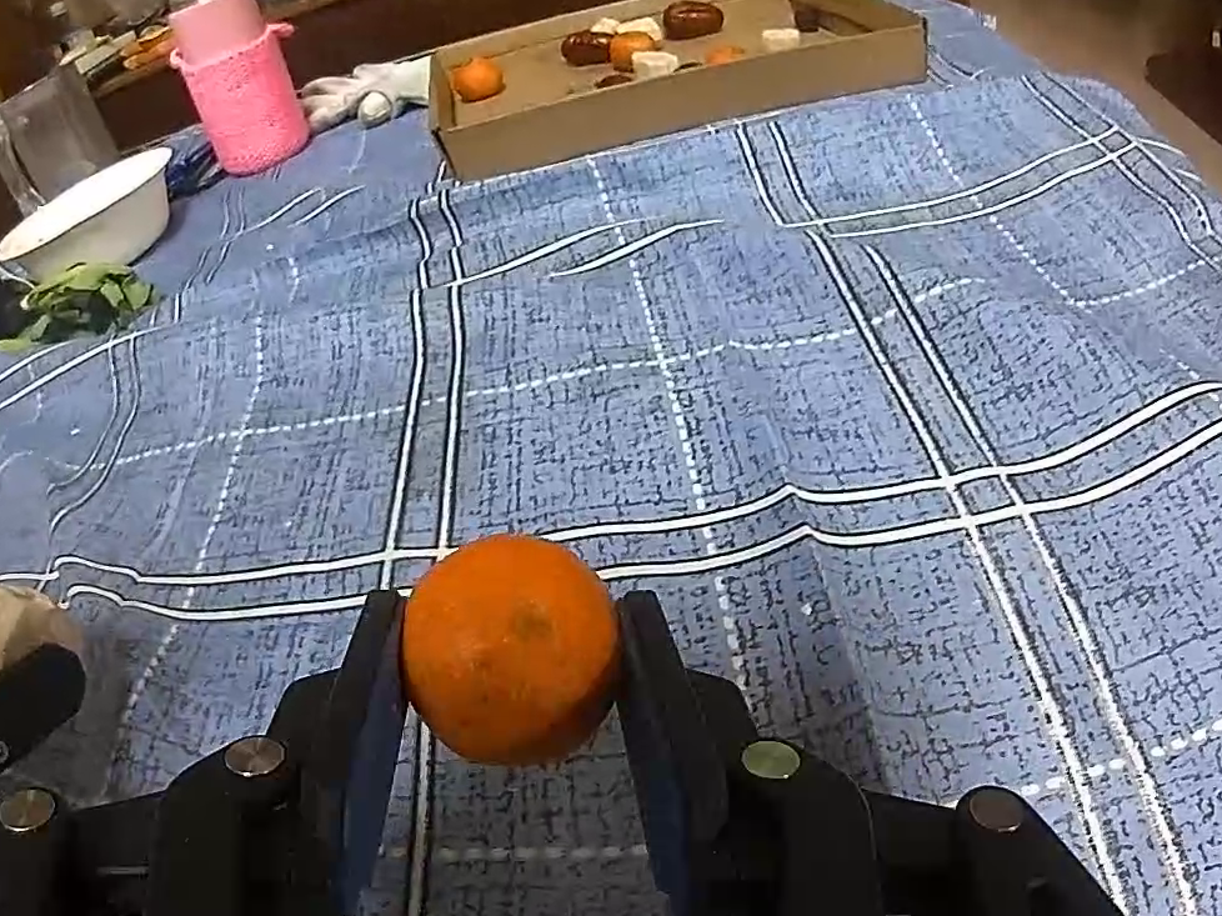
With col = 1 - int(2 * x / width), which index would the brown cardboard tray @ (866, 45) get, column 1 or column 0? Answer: column 0
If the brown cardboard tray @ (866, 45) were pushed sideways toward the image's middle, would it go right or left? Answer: left
